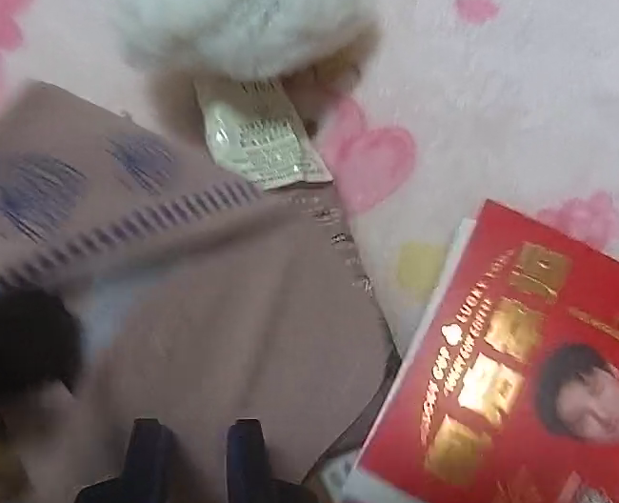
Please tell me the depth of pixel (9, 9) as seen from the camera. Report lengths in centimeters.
20 centimeters.
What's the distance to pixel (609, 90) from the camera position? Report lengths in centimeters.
18 centimeters.
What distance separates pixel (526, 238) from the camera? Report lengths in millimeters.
160 millimeters.
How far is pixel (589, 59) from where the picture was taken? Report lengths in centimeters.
19 centimeters.
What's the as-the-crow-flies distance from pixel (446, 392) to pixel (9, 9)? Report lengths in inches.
8 inches.
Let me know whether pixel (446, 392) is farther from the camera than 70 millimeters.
Yes.
